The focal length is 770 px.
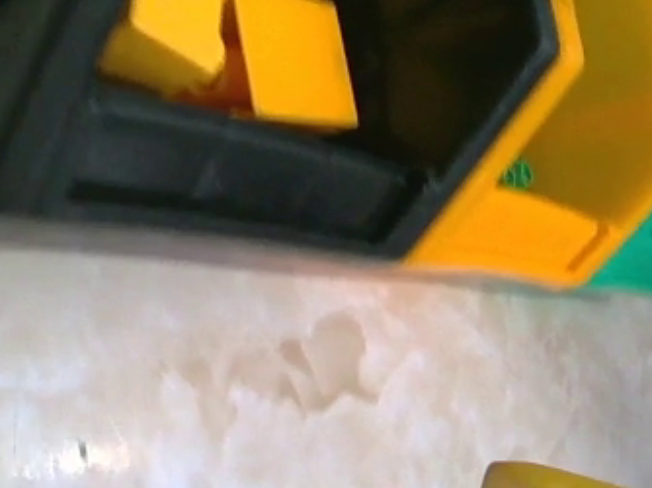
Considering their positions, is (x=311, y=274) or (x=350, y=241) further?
(x=311, y=274)

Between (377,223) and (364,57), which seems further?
(364,57)

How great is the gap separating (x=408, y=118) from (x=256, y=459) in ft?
0.31

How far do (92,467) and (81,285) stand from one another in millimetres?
38

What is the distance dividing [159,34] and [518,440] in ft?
0.78

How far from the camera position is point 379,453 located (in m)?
0.23

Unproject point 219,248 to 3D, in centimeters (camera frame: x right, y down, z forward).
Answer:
(-2.7, 0.1, 19.6)

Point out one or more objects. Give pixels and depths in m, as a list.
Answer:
- orange bin (608, 114): 0.286 m
- black bin (178, 162): 0.128 m

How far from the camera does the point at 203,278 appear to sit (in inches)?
7.48

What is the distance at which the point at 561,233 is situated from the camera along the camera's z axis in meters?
0.25

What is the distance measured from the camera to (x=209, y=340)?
0.19 meters

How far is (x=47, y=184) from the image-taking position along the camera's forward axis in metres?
0.11

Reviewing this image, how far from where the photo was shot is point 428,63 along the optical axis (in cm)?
19.9

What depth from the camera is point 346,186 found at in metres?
0.17

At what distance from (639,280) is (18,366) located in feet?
0.87

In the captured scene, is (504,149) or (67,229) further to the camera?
(504,149)

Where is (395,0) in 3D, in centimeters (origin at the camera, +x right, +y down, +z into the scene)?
(1.8, -6.5, 20.8)

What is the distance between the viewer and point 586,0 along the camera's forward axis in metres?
0.30
